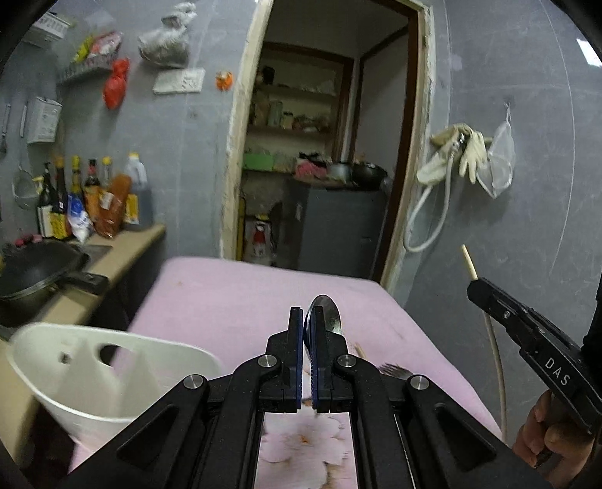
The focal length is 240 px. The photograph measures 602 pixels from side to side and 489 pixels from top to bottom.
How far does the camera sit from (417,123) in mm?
823

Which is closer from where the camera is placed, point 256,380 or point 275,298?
point 256,380

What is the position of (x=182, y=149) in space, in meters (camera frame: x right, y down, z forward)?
(-0.389, -0.318, 0.669)

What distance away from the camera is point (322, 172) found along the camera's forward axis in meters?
1.705

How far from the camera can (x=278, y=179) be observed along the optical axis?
205.8 centimetres

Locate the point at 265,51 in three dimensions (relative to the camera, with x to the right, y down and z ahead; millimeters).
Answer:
(-314, -1710, 1574)

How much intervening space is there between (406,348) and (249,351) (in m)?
0.238

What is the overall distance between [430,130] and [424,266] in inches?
23.86

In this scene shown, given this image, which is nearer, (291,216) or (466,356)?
(466,356)

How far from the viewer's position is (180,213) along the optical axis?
0.742 meters

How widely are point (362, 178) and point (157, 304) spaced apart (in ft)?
4.104

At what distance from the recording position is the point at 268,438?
0.569 feet

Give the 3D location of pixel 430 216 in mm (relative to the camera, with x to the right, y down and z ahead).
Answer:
(567, -127, 932)

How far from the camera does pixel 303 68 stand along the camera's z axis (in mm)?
1742

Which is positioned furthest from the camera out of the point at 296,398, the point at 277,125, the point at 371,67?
the point at 277,125

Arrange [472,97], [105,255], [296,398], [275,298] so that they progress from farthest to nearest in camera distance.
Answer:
[472,97] → [105,255] → [275,298] → [296,398]

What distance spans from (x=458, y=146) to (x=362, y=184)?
71.0 centimetres

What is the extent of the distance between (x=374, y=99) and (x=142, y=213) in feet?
5.412

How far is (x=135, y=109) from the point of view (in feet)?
1.861

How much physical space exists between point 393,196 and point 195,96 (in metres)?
0.902

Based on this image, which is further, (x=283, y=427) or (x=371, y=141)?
(x=371, y=141)

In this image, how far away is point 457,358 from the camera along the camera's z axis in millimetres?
691

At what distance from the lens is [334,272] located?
1386mm
